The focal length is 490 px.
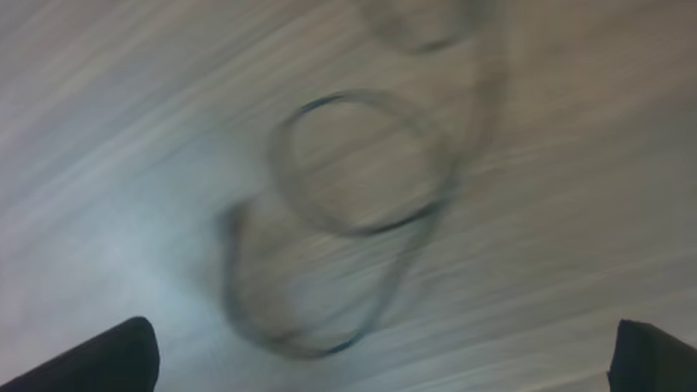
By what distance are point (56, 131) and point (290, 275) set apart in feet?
0.798

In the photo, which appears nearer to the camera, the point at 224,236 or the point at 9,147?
the point at 224,236

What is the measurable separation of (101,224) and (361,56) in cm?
24.6

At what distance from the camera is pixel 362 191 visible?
313 mm

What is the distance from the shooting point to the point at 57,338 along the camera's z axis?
0.419 m

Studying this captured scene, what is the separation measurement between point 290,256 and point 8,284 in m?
0.273

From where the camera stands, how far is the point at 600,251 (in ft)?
0.850

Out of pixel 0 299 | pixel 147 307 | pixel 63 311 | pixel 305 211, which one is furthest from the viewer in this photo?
pixel 0 299

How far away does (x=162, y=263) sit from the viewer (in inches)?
14.82

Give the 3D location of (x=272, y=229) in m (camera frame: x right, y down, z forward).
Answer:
(-0.051, 0.022, 0.340)

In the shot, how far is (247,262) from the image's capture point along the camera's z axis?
34.8cm

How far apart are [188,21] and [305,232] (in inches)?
7.14

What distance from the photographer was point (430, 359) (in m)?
0.298

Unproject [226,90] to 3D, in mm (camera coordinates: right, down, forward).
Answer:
(-87, -76, 353)

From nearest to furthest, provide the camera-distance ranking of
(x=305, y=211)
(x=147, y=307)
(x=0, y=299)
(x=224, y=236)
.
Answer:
(x=305, y=211) < (x=224, y=236) < (x=147, y=307) < (x=0, y=299)

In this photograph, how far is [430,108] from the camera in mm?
294

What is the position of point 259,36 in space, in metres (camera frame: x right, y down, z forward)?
(-0.062, -0.112, 0.341)

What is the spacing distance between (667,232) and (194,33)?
0.336m

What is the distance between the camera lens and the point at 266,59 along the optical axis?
0.339 meters

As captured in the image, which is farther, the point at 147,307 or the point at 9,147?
the point at 9,147

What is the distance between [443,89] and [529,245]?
10.6cm

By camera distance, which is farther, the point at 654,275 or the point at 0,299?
the point at 0,299

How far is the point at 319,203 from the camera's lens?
12.81 inches
